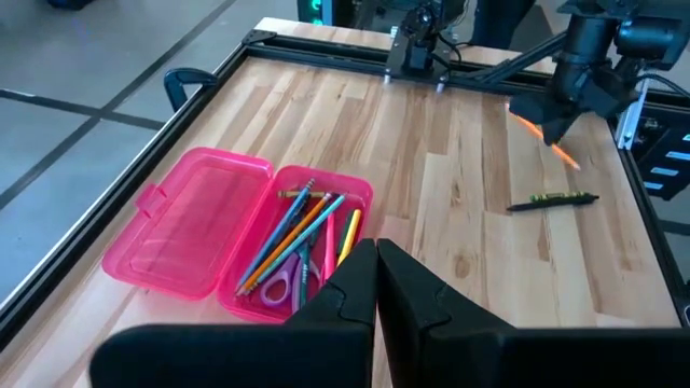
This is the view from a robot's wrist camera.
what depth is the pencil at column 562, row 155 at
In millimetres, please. 596 mm
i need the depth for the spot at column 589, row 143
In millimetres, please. 620 mm
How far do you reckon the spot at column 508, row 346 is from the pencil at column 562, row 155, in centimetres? 66.7 cm
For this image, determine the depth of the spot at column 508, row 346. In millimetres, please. 37 mm
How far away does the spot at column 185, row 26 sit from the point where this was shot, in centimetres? 272.4 cm
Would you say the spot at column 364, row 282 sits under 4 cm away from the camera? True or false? False
